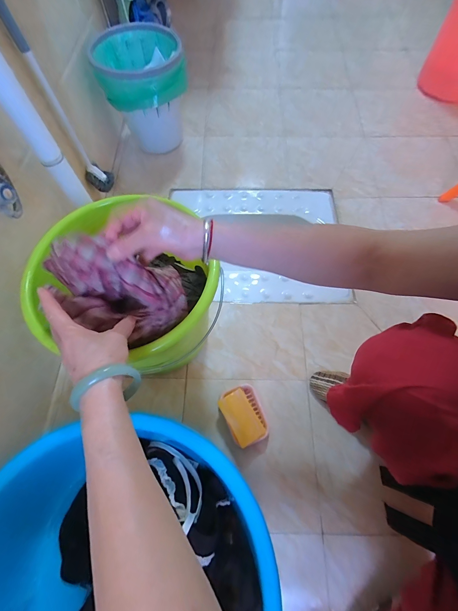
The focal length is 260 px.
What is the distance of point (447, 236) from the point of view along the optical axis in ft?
0.888

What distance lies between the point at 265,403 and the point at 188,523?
0.914ft

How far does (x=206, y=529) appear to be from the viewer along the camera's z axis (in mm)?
431

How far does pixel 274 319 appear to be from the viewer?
71.2 centimetres

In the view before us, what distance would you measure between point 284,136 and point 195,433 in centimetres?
106.5

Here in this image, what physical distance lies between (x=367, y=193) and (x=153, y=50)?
2.666ft

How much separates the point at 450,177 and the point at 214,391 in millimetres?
1051

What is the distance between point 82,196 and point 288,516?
84.2cm

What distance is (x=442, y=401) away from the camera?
224mm

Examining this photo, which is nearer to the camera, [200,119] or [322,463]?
[322,463]

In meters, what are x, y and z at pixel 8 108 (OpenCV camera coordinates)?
(-0.383, -0.341, 0.459)

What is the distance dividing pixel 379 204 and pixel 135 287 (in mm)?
902

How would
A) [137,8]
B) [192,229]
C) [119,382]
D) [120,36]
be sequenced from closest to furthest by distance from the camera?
[119,382] < [192,229] < [120,36] < [137,8]

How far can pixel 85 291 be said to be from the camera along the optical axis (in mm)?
351

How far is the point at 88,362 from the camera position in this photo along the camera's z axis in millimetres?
265

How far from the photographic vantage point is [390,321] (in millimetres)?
739

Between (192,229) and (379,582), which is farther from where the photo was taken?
(379,582)

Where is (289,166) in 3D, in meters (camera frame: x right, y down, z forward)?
(0.211, -0.484, 0.920)

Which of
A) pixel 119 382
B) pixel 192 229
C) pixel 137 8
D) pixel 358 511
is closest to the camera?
pixel 119 382

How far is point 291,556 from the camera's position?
1.689 feet

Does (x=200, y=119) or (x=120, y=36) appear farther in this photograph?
(x=200, y=119)

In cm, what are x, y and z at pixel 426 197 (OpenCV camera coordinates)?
(66.5, -36.3, 89.2)

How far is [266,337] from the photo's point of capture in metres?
0.698
